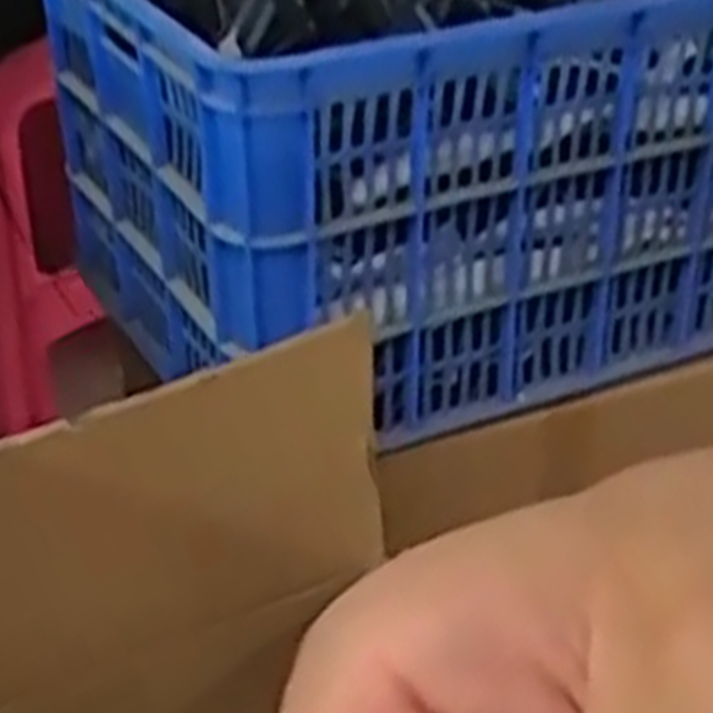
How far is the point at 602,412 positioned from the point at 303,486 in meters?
0.31

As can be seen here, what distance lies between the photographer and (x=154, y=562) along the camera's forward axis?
2.605ft

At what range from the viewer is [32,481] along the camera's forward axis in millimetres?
713

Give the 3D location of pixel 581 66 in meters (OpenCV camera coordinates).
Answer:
(0.142, -0.183, 0.905)

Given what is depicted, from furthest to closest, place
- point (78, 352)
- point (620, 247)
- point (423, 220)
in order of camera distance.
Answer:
point (78, 352) → point (620, 247) → point (423, 220)

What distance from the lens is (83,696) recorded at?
0.81 m

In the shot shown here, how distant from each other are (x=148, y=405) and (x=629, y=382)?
44.3 centimetres

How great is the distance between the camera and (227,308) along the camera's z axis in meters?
0.90

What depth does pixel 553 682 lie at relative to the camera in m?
0.18

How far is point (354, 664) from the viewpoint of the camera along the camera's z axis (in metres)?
0.18

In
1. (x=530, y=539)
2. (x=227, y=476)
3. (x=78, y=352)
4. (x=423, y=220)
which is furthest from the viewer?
(x=78, y=352)

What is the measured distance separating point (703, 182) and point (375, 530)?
14.09 inches

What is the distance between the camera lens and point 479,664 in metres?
0.18

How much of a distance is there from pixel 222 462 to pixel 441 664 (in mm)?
615

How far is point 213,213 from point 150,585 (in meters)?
0.23

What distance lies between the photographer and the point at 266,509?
0.82m

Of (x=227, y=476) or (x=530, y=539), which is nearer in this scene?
(x=530, y=539)

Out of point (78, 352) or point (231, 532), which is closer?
point (231, 532)

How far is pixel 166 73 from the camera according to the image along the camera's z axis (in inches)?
34.00

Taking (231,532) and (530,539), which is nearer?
(530,539)

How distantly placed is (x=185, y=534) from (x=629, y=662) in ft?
2.09

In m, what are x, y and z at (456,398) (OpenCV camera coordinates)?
(0.070, 0.030, 0.985)

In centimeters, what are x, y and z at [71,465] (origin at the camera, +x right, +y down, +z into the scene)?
(-14.7, 5.6, 72.4)
